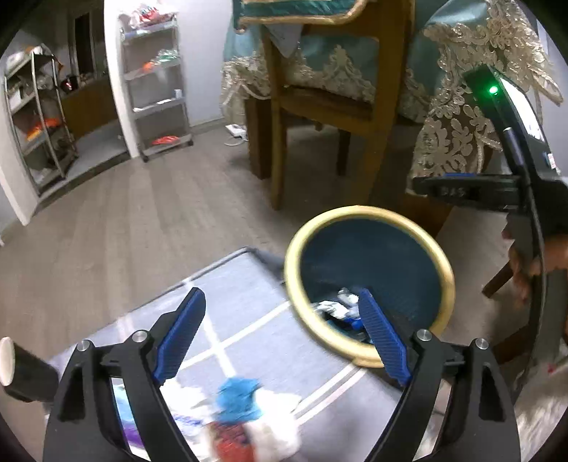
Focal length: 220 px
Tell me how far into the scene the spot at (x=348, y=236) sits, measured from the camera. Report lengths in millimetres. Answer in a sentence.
From where the picture was taken, the spot at (x=348, y=236) is about 400 millimetres away.

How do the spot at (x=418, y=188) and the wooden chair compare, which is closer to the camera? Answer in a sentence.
Between the wooden chair and the spot at (x=418, y=188), the nearer to the camera turns out to be the spot at (x=418, y=188).

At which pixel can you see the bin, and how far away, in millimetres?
(x=371, y=213), 371 millimetres

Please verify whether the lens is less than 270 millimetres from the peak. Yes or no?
There isn't a peak in this view.

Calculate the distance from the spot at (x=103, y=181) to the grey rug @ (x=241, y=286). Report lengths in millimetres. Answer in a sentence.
The 3D distance between the spot at (x=103, y=181) and the grey rug @ (x=241, y=286) comes to 1330 millimetres.

